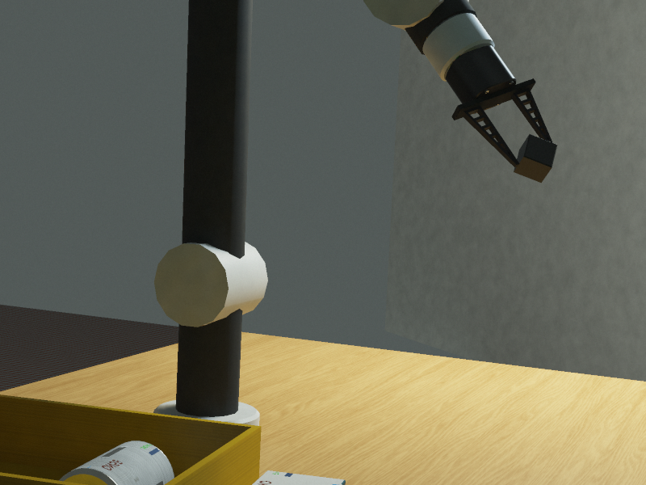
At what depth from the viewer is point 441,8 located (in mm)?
1263

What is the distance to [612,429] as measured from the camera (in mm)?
1552

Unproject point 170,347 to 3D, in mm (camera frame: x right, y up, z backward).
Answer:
(-265, -184, -1993)

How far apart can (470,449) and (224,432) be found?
37.5 centimetres

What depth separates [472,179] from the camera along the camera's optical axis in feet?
18.234

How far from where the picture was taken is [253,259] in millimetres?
1400

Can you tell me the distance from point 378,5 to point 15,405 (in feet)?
1.953

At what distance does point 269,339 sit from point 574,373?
0.563m

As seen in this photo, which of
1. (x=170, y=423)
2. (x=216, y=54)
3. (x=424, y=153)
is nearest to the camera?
(x=170, y=423)

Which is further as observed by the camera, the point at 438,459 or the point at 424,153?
the point at 424,153

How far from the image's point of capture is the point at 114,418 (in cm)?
121.1

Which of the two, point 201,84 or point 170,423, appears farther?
point 201,84

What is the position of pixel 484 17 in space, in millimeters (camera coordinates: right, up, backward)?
(775, 1077, -5474)

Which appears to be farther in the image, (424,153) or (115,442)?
(424,153)

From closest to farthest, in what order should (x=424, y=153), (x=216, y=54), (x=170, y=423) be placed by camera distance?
(x=170, y=423) < (x=216, y=54) < (x=424, y=153)

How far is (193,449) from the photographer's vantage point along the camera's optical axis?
118.8cm

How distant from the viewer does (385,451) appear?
1384mm

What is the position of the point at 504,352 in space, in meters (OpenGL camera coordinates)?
(0.844, -0.509, -5.321)

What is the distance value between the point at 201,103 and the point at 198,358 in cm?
30.1

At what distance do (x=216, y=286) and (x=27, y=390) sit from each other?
0.441 m

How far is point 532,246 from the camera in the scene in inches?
202.12

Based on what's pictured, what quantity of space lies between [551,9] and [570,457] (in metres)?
3.905

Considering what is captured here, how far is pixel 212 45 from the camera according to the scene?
1.331 meters
